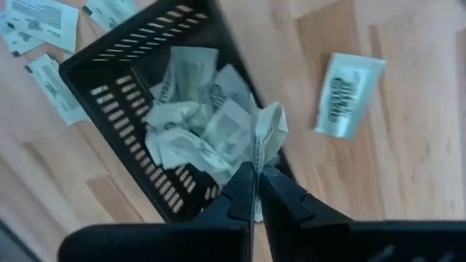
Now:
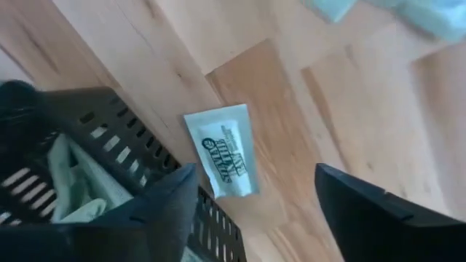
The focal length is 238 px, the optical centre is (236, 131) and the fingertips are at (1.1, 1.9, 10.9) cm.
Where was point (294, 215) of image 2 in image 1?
[331, 157]
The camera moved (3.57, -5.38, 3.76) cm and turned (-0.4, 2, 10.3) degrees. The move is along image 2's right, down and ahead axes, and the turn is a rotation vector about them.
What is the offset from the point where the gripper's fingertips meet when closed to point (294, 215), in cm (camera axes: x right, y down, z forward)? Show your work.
In image 1: (331, 157)
Lens distortion: small
Corrected for the turn = (331, 157) rotated by (0.4, -2, -10.3) degrees = (324, 139)
Shift in y = 139 - 215 = -76 px
Pixels from centre = 139 - 131 = 8 px
Depth = (focal length · move down - pixels from centre · move ahead) / shift = (238 · (-5.38) - 8 · 3.76) / (-76) = (-1280.44 - 30.08) / (-76) = -1310.52 / (-76) = 17.2 cm
Right of the camera = (x - centre x) · depth / focal length = (294 - 236) · 17.2 / 238 = 4.2 cm
Down from the camera = (y - centre y) · depth / focal length = (215 - 131) · 17.2 / 238 = 6.1 cm
Offset = (right, down, depth) - fingertips = (4.2, 6.1, 17.2) - (1.1, 1.9, 10.9) = (3.1, 4.2, 6.3) cm
Between the fingers? no
